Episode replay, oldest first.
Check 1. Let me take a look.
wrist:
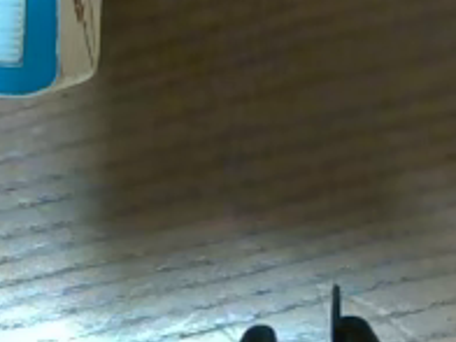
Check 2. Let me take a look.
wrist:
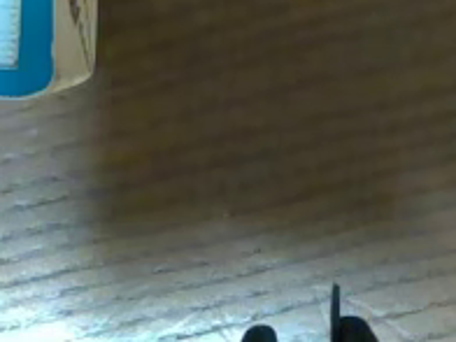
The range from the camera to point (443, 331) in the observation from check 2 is 12.8 cm.
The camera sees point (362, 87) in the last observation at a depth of 12.1 cm.
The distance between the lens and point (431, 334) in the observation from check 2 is 12.8 cm.
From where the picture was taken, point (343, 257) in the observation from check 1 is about 12.5 cm away.
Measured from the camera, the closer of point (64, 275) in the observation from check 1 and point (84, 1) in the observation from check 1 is point (84, 1) in the observation from check 1.
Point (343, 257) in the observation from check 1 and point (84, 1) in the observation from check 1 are 5.8 cm apart.
